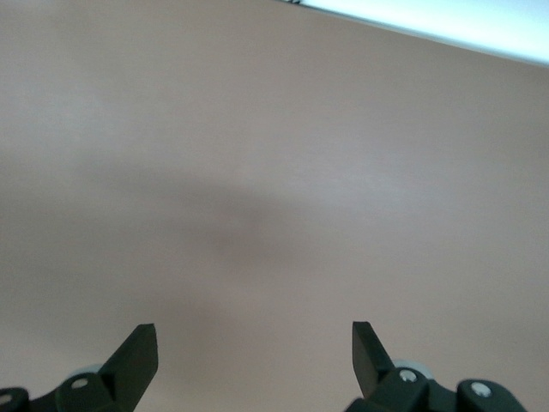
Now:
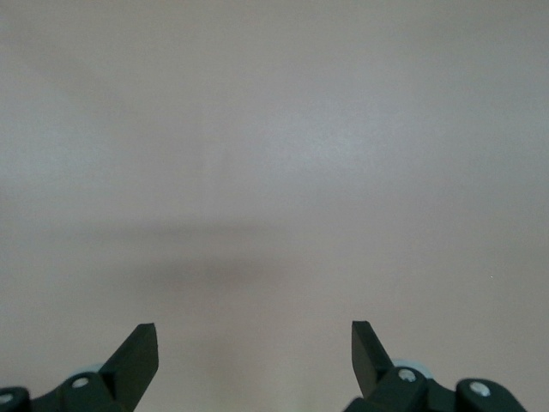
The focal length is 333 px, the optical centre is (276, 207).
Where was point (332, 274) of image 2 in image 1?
[337, 388]
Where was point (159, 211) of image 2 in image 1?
[161, 255]
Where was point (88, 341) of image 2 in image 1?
[42, 372]
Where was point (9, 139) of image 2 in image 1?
[24, 128]
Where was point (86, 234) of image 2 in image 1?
[74, 255]
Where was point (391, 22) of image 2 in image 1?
[495, 117]
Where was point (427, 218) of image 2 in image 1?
[472, 359]
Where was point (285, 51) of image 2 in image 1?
[357, 115]
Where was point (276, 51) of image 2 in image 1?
[347, 113]
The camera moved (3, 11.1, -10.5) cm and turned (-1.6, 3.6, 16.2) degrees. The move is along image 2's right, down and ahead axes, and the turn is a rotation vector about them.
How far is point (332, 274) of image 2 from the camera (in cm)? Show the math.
Match in image 1: (337, 388)
Lens distortion: small
Without the rotation = (337, 388) rotated by (1.6, -3.6, -16.2) degrees = (360, 353)
Shift in y = 353 - 274 = 79 px
Pixels from centre = 353 - 207 = 146 px
Depth = (focal length · move down - pixels from centre · move ahead) / shift = (333 · 11.1 - 146 · (-10.5)) / 79 = (3696.3 - (-1533)) / 79 = 5229.3 / 79 = 66.2 cm
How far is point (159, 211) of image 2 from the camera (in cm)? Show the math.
Match in image 1: (161, 255)
Lens distortion: small
Without the rotation = (161, 255) rotated by (1.6, -3.6, -16.2) degrees = (155, 280)
Shift in y = 280 - 211 = 69 px
Pixels from centre = 280 - 207 = 73 px
Depth = (focal length · move down - pixels from centre · move ahead) / shift = (333 · 11.1 - 73 · (-10.5)) / 69 = (3696.3 - (-766.5)) / 69 = 4462.8 / 69 = 64.7 cm
